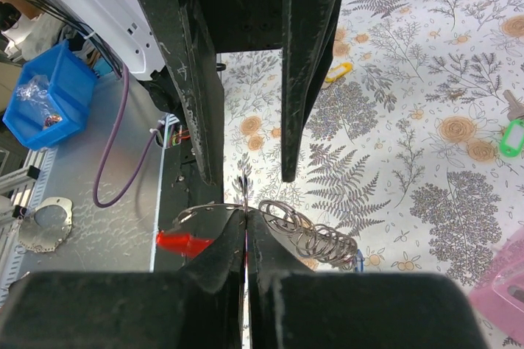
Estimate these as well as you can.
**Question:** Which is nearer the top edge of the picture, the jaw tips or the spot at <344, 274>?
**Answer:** the jaw tips

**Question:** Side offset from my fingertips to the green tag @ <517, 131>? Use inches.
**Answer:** right by 12

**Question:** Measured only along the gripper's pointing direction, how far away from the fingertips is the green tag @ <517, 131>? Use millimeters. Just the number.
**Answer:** 192

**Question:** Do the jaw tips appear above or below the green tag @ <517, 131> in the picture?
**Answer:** below

